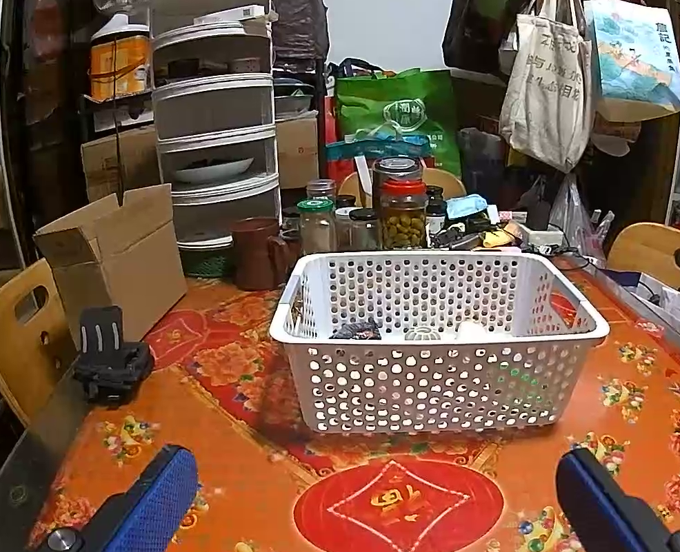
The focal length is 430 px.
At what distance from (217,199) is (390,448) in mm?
537

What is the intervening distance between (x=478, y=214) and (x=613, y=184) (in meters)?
0.603

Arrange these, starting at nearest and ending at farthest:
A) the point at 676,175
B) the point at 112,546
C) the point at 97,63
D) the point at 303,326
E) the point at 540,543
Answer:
the point at 112,546
the point at 540,543
the point at 303,326
the point at 97,63
the point at 676,175

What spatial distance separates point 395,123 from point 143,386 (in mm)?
1036

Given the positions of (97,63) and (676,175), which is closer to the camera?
(97,63)

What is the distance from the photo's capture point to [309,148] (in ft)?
3.815

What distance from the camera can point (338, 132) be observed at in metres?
1.305

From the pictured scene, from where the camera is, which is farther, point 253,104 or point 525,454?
point 253,104

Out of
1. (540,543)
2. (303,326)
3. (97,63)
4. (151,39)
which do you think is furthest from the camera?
(97,63)

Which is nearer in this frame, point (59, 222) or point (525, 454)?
point (525, 454)

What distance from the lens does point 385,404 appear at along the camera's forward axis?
36.5 cm

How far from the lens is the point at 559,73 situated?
34.04 inches

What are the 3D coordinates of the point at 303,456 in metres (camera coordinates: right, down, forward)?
(-0.038, 0.173, 0.385)

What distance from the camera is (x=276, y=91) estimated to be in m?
1.074

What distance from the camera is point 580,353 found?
1.083ft

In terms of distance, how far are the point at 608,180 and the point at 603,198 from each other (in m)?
0.067

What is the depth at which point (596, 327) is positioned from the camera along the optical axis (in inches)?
13.27

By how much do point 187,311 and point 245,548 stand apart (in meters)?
0.462

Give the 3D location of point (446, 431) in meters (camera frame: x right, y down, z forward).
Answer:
(0.107, 0.156, 0.401)

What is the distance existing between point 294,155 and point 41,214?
705 millimetres

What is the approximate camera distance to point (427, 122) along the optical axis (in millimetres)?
1243

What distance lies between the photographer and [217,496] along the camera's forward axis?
339mm

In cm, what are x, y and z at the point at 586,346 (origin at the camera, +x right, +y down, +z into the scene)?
(21.7, 5.8, 32.8)
